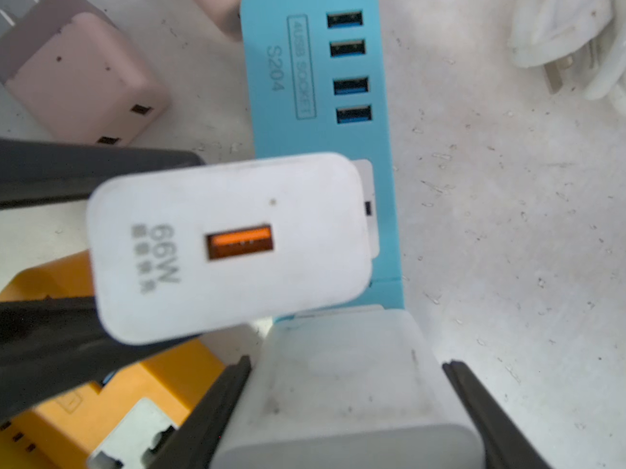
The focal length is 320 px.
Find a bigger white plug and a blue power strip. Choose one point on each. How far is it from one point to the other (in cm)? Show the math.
Bigger white plug: pixel (219, 246), depth ~ 5.7 cm
Blue power strip: pixel (309, 18), depth ~ 11.4 cm
Offset in the image plane ~ 6.8 cm
Depth offset = 11.4 - 5.7 = 5.7 cm
Total distance = sqrt(offset in the image plane**2 + depth offset**2) = sqrt(6.8**2 + 5.7**2) = 8.9 cm
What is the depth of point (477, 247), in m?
0.148
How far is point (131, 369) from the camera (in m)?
0.117
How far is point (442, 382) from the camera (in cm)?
7.7
